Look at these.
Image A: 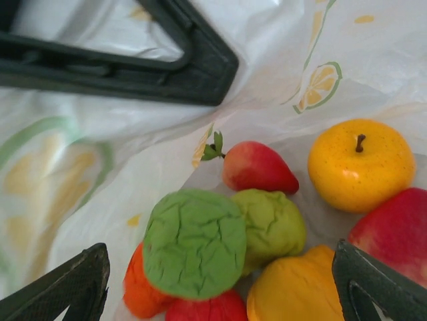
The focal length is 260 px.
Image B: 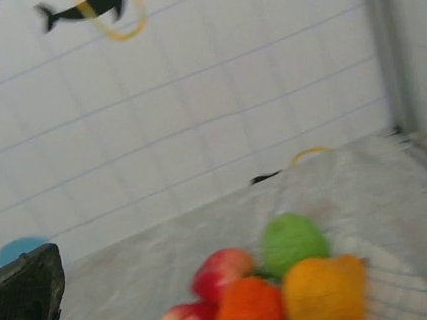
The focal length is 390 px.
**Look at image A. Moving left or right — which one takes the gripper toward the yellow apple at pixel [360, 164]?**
Right

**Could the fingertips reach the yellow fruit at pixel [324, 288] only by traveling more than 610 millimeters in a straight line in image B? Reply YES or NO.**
NO

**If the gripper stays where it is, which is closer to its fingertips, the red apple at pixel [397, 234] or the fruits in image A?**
The fruits

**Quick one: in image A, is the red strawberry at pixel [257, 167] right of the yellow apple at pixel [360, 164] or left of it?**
Left

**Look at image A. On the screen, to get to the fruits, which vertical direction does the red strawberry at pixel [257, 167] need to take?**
Down

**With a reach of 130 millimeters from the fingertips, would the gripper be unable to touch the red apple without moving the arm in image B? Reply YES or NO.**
YES

